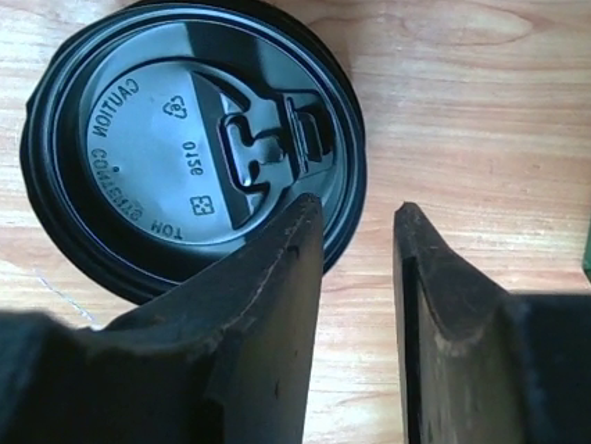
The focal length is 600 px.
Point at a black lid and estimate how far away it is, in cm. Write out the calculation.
Location: (196, 111)
Edges: (24, 170), (360, 112)
Size in pixels = √((360 − 24)² + (170 − 112)²) = 341 px
True size ≈ 9.3 cm
Distance from the camera = focal length × true size ÷ size in pixels = 600 × 9.3 ÷ 341 = 16.4 cm
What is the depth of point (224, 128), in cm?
16.4
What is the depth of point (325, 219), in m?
0.17
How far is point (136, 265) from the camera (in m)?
0.18
